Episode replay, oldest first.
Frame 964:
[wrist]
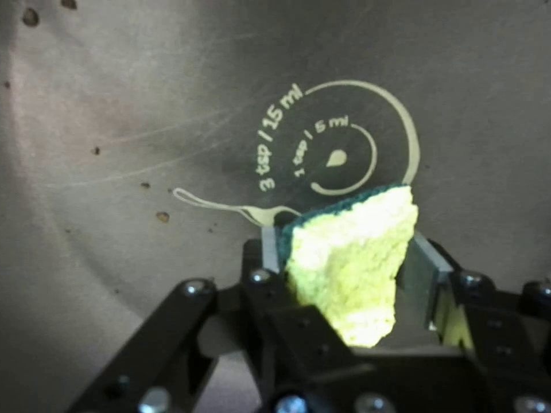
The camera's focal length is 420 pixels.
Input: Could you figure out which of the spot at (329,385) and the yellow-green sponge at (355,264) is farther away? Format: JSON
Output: {"result": "yellow-green sponge at (355,264)"}
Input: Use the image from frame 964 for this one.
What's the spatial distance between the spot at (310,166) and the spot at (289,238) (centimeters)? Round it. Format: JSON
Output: {"result_cm": 3}
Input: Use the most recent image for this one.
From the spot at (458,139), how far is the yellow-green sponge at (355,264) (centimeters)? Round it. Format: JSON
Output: {"result_cm": 6}
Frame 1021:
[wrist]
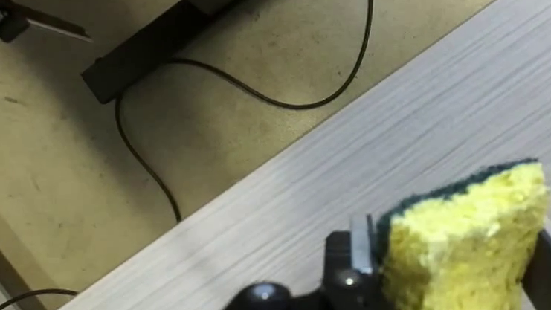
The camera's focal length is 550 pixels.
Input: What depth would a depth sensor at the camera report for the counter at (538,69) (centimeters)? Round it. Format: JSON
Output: {"result_cm": 19}
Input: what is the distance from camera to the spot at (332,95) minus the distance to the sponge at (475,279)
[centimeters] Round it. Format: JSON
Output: {"result_cm": 104}
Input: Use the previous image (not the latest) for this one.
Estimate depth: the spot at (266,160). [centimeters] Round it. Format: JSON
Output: {"result_cm": 16}
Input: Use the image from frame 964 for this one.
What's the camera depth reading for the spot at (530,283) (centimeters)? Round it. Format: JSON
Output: {"result_cm": 12}
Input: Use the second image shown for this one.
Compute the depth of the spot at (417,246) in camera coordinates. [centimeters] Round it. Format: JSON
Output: {"result_cm": 13}
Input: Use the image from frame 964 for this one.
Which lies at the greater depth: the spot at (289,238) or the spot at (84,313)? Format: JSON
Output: {"result": "spot at (84,313)"}
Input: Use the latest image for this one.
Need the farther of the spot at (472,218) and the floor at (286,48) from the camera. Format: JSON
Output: {"result": "floor at (286,48)"}
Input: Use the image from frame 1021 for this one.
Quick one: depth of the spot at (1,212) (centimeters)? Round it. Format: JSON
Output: {"result_cm": 126}
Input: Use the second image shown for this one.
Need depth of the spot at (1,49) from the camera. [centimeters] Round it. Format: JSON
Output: {"result_cm": 123}
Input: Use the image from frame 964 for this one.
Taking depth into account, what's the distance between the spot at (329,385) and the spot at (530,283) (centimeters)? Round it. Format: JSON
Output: {"result_cm": 8}
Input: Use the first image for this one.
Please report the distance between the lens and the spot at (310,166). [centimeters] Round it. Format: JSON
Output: {"result_cm": 16}
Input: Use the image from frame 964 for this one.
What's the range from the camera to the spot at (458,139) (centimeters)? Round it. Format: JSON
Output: {"result_cm": 16}
